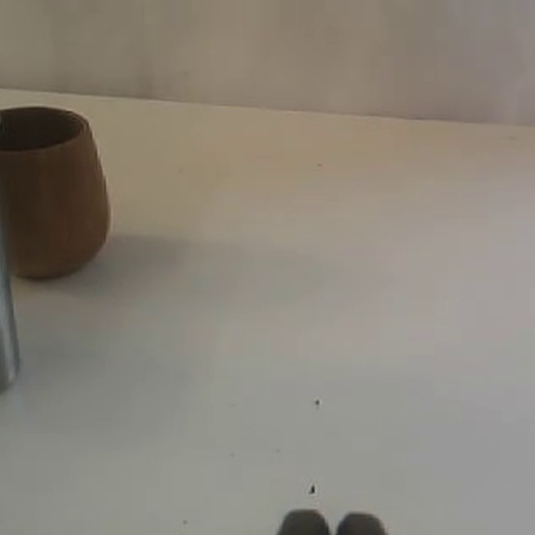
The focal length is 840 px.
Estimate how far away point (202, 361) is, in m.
0.405
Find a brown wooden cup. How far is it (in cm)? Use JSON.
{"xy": [53, 192], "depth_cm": 42.4}
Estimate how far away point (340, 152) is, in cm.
62.7
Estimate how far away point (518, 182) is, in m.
0.595
